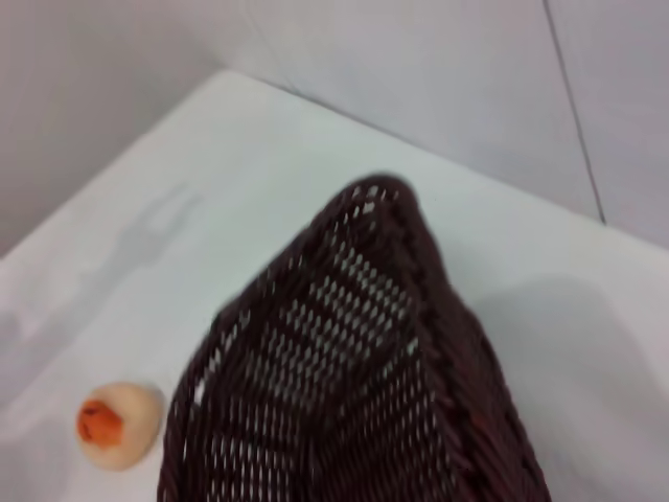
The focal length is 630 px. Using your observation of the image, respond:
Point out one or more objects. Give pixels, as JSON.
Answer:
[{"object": "basket", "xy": [355, 377]}]

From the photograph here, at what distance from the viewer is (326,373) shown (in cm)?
41.4
